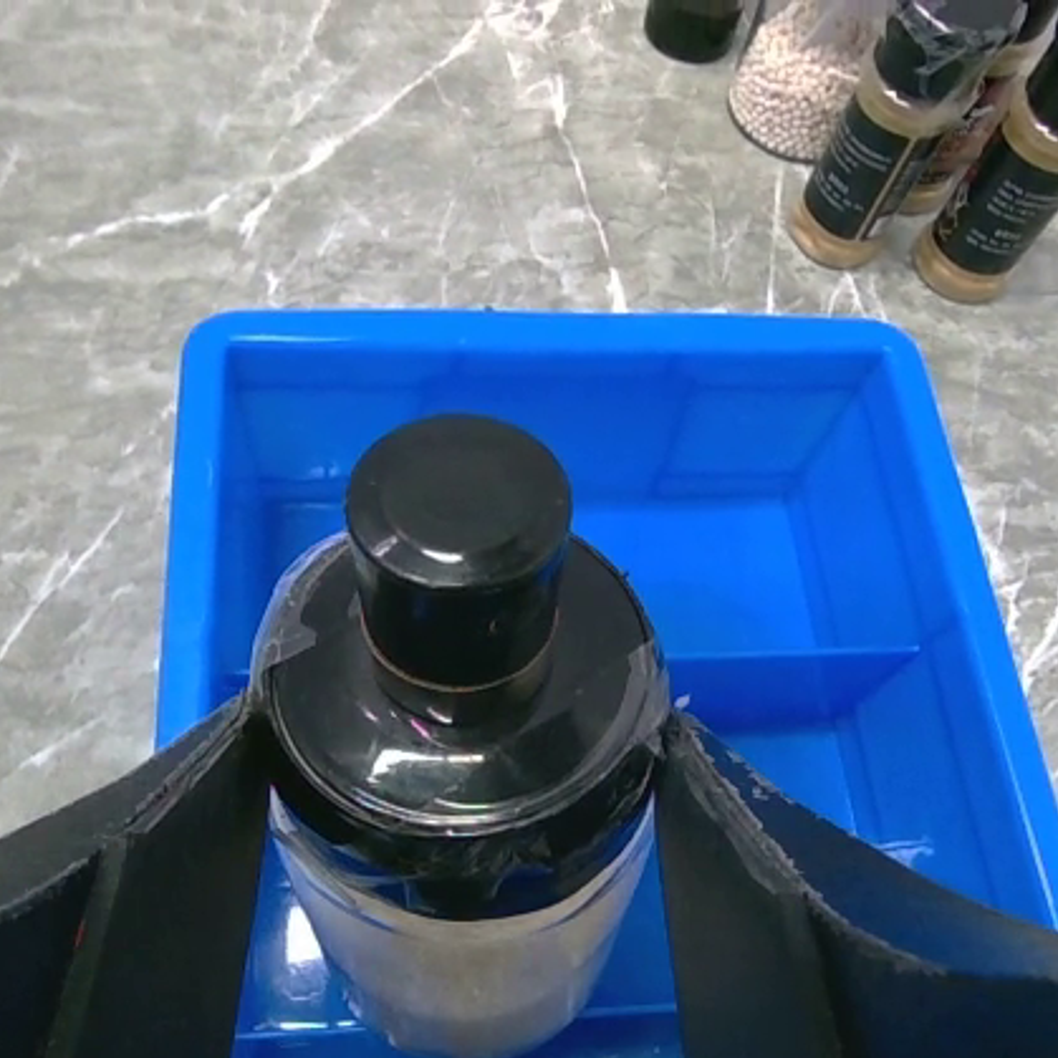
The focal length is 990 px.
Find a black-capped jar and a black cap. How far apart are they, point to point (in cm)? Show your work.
Black-capped jar: at (458, 670), depth ≈ 11.3 cm
Black cap: at (935, 49), depth ≈ 31.1 cm
Gap in the image plane ≈ 23.3 cm
Depth gap = 31.1 - 11.3 = 19.8 cm
Straight-line distance = √(gap in the image plane² + depth gap²) = √(23.3² + 19.8²) = 30.6 cm
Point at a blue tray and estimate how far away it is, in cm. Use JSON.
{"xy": [761, 468], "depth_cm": 32.4}
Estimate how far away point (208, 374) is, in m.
0.244
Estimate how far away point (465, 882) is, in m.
0.125
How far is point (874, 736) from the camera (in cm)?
28.7
